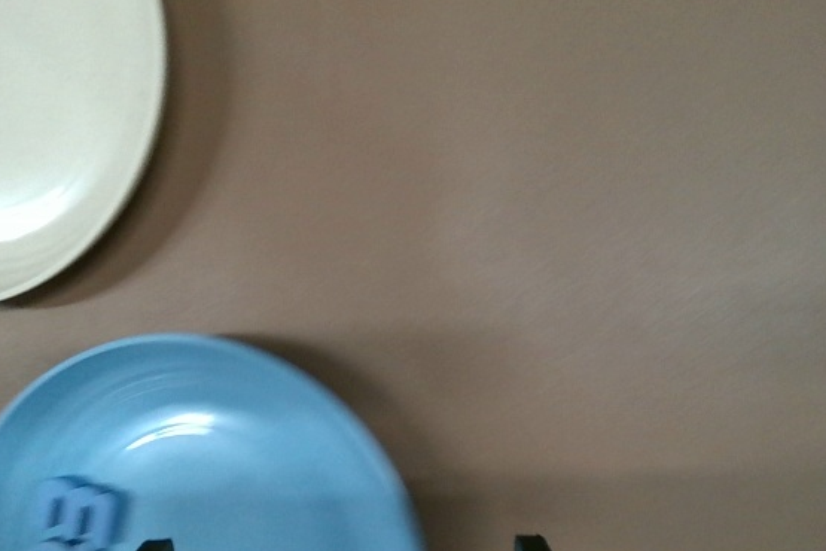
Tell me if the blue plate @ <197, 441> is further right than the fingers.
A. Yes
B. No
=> B
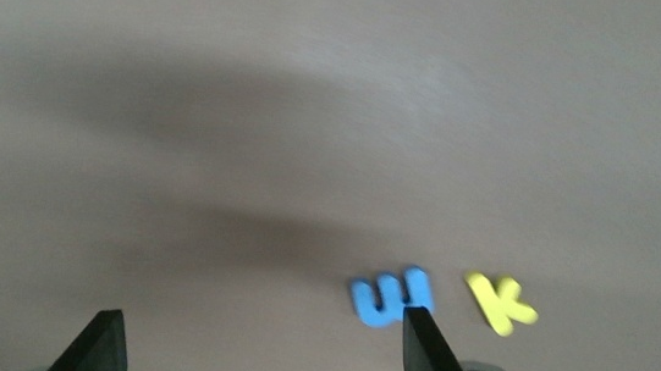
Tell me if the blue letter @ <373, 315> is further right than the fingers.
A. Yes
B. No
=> A
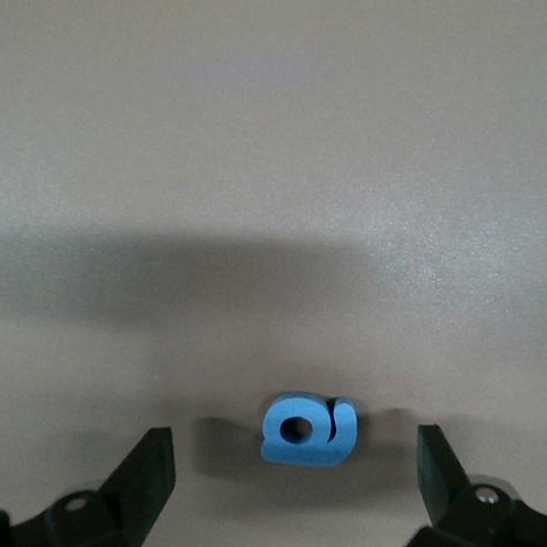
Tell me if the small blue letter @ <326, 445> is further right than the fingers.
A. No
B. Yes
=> B
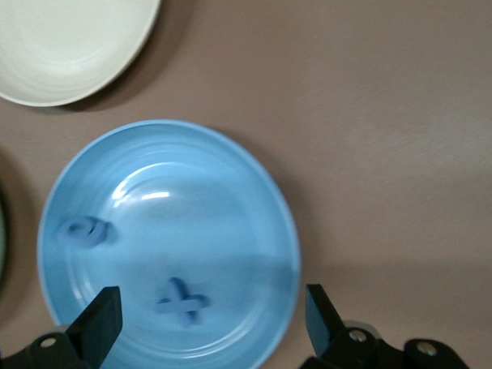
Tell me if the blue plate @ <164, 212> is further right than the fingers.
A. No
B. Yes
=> A
